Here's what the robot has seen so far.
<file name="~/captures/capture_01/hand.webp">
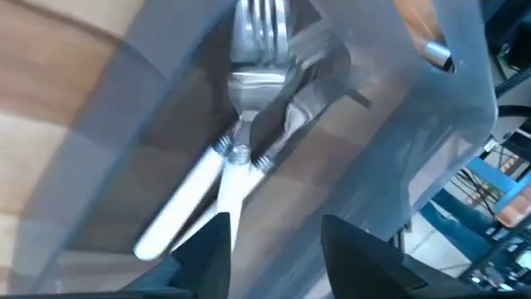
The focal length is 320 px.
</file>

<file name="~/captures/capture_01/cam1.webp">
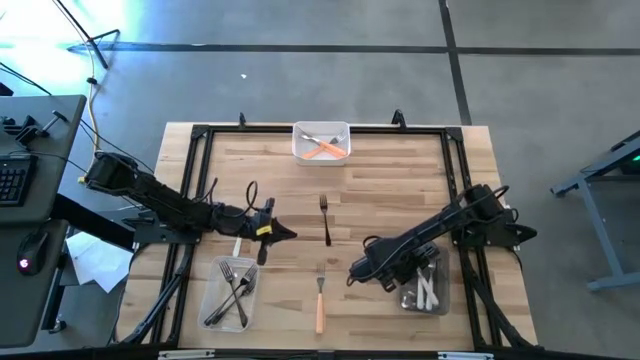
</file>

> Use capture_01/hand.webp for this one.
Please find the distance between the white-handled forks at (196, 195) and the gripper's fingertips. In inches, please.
3.4
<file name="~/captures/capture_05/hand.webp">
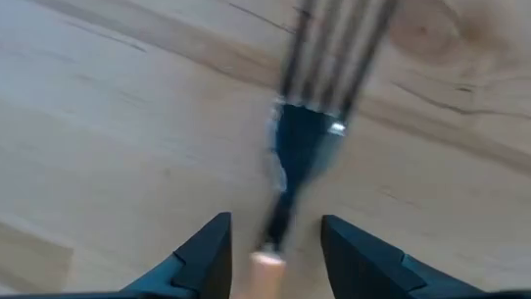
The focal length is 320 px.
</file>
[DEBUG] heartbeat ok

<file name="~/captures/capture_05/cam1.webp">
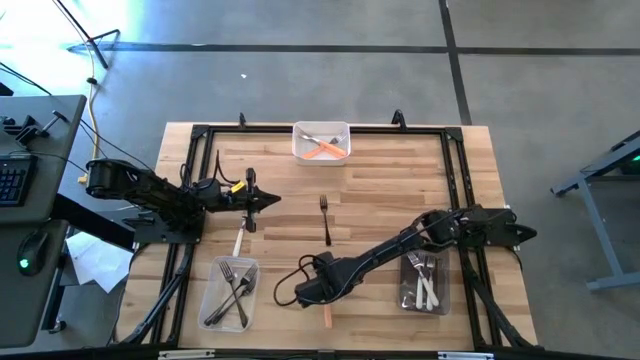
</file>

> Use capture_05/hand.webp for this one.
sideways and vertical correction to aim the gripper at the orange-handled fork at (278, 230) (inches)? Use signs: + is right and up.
[-0.1, -0.1]
